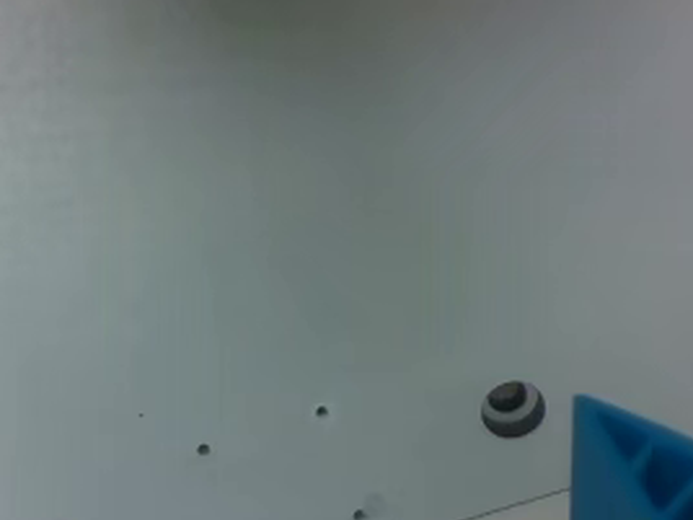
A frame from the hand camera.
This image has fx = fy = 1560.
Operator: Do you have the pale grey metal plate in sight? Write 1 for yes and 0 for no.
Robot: 1
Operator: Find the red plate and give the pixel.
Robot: I can't find the red plate in this picture.
